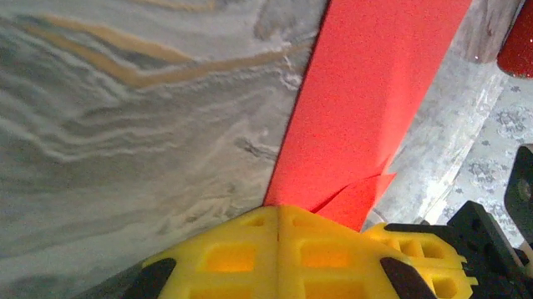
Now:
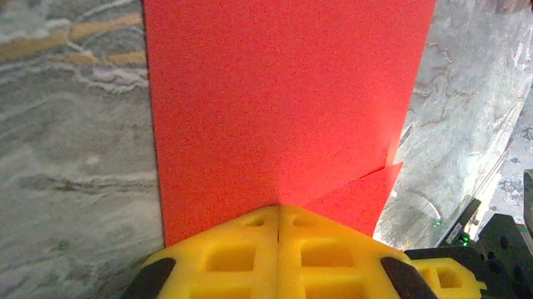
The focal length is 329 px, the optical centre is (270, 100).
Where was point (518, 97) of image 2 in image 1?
[472, 135]
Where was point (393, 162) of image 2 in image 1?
[388, 172]
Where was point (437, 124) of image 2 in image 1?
[420, 146]
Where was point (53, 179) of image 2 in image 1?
[246, 142]
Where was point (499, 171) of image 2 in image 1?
[445, 199]
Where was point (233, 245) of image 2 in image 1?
moved
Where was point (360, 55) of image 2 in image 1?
[397, 84]
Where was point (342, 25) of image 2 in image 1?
[395, 62]
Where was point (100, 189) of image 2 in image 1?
[260, 154]
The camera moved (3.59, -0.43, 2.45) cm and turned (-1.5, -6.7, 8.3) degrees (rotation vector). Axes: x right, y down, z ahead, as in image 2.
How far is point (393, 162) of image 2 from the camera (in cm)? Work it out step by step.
Same point in image 1: (388, 172)
Lens distortion: small
Without the rotation = (388, 172) rotated by (1.5, 6.7, -8.3) degrees = (442, 145)
Shift in x = 442 - 393 = 49 px
Pixels from centre = 442 - 270 = 172 px
Depth = (focal length * move right - pixels from centre * move ahead) / shift = (329 * 3.59 - 172 * 2.45) / 49 = (1181.11 - 421.4) / 49 = 759.71 / 49 = 15.5 cm
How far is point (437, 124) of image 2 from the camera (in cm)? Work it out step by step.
Same point in image 1: (420, 146)
Lens distortion: small
Without the rotation = (420, 146) rotated by (1.5, 6.7, -8.3) degrees = (474, 114)
Shift in x = 474 - 437 = 37 px
Pixels from centre = 474 - 270 = 204 px
Depth = (focal length * move right - pixels from centre * move ahead) / shift = (329 * 3.59 - 204 * 2.45) / 37 = (1181.11 - 499.8) / 37 = 681.31 / 37 = 18.4 cm
